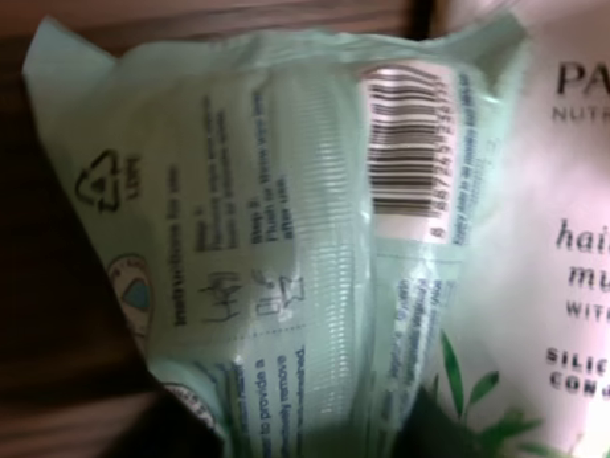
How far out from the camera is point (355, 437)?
7.3cm

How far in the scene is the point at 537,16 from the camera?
9.1cm

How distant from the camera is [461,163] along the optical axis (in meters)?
0.078

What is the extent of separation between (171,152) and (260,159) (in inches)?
0.56

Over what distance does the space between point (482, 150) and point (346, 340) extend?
44 millimetres

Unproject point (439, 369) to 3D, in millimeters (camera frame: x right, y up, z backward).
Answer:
(27, -28, -85)

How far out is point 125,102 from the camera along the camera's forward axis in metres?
0.072

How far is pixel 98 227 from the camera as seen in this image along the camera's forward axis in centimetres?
7.1

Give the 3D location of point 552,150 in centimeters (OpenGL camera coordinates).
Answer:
(5.0, 1.6, -8.8)

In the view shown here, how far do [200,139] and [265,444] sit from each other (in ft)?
0.162

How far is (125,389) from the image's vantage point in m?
0.095

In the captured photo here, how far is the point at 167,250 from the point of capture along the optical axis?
0.067 m

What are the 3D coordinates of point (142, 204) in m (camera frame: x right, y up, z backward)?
(-0.026, 0.004, -0.068)

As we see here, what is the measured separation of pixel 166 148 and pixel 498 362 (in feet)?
0.243

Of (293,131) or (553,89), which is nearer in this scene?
(293,131)

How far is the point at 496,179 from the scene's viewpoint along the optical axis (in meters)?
0.086

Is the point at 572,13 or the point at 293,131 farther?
the point at 572,13

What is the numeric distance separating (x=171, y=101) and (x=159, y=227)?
0.021 metres

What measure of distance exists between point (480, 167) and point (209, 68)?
0.175ft

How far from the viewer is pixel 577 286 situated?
8.7 centimetres

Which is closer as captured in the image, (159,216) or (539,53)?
(159,216)
